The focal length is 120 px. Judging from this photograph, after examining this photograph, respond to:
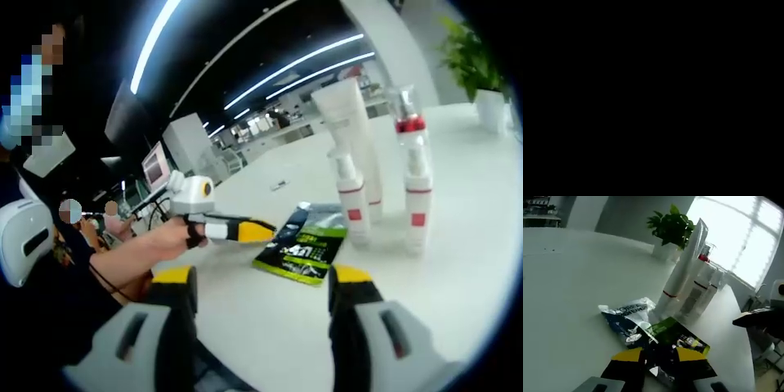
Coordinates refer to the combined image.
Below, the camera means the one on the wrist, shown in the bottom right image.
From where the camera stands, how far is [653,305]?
0.242 metres

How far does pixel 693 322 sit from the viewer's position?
0.252m

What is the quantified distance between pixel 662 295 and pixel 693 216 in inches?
89.40

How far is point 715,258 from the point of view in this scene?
185.0 centimetres

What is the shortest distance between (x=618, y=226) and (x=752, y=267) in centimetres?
298.6

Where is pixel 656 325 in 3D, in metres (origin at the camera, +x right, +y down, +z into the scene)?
(0.004, 0.049, 0.189)

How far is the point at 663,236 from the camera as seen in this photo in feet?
2.202

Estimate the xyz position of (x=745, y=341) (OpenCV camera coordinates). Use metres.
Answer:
(0.255, 0.136, 0.258)

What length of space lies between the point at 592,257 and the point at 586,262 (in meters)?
0.052

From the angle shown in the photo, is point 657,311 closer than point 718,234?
Yes

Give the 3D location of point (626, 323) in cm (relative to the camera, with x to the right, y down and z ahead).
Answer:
(-3.8, 4.1, 16.7)

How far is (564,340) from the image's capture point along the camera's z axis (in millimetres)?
107

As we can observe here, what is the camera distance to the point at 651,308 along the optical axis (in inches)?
9.02

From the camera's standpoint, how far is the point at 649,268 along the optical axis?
1.583 feet

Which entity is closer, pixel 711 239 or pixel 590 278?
pixel 590 278

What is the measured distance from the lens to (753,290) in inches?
60.54

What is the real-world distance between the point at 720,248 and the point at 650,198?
5.993ft

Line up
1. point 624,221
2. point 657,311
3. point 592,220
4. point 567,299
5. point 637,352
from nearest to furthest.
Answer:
point 637,352 < point 567,299 < point 657,311 < point 592,220 < point 624,221

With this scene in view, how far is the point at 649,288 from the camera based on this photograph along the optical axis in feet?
1.035

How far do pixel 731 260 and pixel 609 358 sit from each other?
85.48 inches

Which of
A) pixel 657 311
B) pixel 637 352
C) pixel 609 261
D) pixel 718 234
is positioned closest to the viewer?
pixel 637 352

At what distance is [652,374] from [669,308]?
14.4 centimetres

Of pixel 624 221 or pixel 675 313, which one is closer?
pixel 675 313
